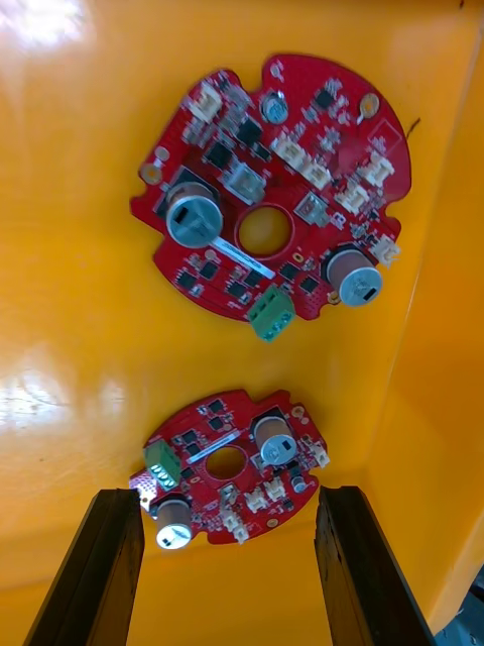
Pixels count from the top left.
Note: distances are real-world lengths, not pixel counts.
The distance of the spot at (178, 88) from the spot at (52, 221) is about 6 centimeters.
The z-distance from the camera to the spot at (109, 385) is 16 centimeters.
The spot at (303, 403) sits 19 centimeters from the camera.
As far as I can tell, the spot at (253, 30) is 11 centimeters from the camera.
